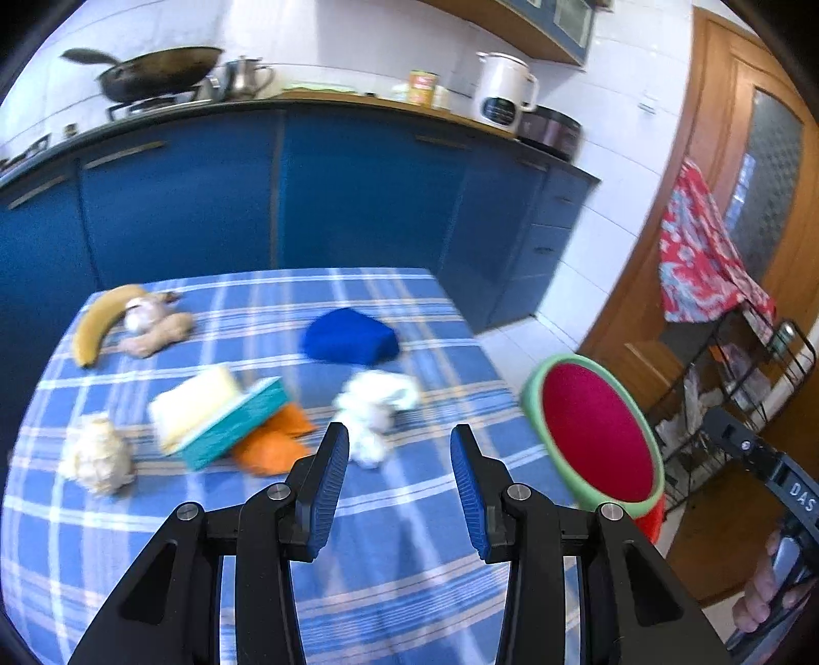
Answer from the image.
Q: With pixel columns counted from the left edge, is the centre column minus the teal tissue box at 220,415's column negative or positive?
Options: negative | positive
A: positive
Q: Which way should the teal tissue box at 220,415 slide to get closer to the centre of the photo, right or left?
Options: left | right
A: right
